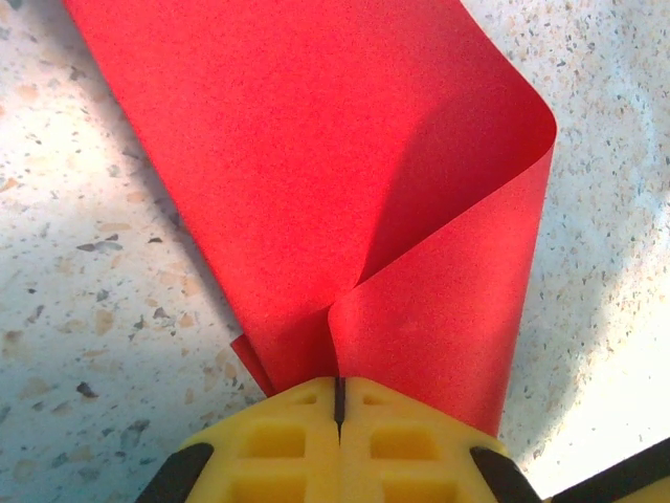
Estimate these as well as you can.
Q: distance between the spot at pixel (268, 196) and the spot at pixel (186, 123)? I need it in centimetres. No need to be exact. 2
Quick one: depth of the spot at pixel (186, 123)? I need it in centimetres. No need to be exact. 8
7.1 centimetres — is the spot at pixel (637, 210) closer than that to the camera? No
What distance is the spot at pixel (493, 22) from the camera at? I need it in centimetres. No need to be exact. 13
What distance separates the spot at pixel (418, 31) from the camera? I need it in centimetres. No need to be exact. 11
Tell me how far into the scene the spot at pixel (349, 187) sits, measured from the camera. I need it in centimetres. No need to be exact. 10
